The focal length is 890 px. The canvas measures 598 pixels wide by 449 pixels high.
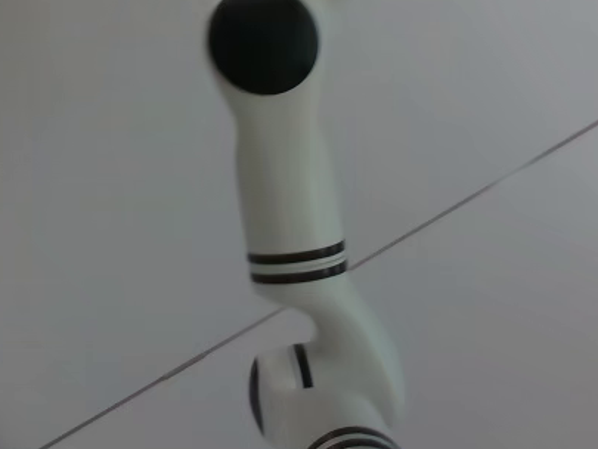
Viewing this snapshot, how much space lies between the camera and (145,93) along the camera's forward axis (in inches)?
32.04

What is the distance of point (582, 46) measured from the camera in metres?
0.919

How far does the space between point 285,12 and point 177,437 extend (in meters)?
0.514

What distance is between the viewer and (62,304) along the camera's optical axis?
819 millimetres

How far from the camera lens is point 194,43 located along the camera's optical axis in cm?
82.0

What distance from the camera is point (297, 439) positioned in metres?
0.491

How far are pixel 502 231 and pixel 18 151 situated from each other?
1.570 ft

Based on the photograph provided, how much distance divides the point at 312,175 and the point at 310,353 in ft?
0.375

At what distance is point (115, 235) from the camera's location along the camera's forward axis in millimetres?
823

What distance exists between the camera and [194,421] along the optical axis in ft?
2.824

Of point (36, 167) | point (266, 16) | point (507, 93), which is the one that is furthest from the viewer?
point (507, 93)

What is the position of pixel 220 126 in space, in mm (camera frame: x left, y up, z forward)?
(74, 92, 836)

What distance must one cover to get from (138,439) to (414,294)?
30.1cm

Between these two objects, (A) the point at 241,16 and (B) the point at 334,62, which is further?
(B) the point at 334,62

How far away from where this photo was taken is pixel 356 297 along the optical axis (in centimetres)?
54.9

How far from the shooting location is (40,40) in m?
0.782

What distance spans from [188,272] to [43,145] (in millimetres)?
175

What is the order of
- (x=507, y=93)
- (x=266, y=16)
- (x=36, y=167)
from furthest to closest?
(x=507, y=93) > (x=36, y=167) > (x=266, y=16)

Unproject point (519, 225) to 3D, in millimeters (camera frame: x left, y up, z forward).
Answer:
(-226, -1, 921)

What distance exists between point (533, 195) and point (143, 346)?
16.53 inches

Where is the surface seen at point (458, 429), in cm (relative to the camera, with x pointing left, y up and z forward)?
(-16.3, -20.9, 92.7)

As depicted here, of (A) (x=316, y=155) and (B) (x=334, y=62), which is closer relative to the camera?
(A) (x=316, y=155)

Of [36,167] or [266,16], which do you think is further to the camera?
[36,167]
